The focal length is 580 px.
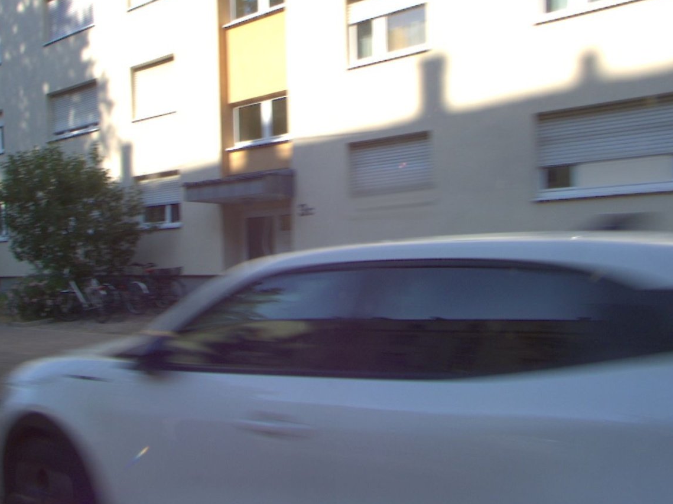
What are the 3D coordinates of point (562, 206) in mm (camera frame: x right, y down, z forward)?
(3563, -692, 9669)

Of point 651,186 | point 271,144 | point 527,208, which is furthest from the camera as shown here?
point 271,144

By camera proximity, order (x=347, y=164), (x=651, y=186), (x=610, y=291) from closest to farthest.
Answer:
(x=610, y=291) < (x=651, y=186) < (x=347, y=164)

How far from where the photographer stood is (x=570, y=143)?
32.1ft

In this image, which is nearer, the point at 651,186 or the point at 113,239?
the point at 651,186

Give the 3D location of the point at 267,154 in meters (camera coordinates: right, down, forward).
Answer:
(-1.57, -2.12, 13.07)

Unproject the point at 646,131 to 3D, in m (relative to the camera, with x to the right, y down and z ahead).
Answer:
(4.60, -1.73, 9.25)

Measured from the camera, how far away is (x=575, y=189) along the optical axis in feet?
32.1

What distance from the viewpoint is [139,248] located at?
14.8m

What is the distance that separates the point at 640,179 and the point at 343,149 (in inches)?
202

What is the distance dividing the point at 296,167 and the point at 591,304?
427 inches

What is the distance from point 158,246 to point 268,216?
315 centimetres

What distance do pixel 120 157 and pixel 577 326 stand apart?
15.1 meters

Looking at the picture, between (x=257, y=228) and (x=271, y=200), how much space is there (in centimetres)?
152

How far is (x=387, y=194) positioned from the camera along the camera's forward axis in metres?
11.5

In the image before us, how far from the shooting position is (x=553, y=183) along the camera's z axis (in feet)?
34.0

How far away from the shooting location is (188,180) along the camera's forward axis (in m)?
13.9

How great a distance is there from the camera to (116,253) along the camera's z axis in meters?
13.8

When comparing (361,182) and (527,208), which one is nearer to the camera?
(527,208)

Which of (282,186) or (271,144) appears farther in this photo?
(271,144)

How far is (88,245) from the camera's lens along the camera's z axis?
13.3 meters

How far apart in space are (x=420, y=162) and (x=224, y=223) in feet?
16.0

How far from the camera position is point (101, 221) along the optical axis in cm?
1327
